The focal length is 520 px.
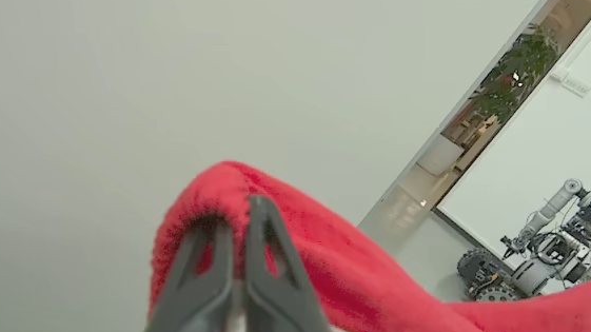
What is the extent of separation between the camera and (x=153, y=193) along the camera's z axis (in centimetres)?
66.5

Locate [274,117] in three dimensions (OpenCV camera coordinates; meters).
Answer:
(-0.030, -0.067, 0.728)

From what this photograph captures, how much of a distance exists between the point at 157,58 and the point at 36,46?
12.9 centimetres

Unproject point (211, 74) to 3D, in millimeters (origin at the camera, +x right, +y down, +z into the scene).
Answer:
(-100, -108, 607)

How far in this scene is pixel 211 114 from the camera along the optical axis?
2.122 ft

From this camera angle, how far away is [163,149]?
2.068 ft

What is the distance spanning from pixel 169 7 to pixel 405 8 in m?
0.376

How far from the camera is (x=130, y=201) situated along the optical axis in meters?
0.649

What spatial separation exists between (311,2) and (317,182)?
1.146 ft

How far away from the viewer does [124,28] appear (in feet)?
1.634

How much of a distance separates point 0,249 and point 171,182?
0.742 feet

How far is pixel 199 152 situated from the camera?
0.673m

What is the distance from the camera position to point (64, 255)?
24.83 inches

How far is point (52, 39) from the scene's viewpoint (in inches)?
17.98

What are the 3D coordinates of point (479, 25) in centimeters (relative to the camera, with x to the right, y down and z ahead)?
(30.2, -23.2, 91.6)

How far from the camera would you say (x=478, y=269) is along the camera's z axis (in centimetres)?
302.0
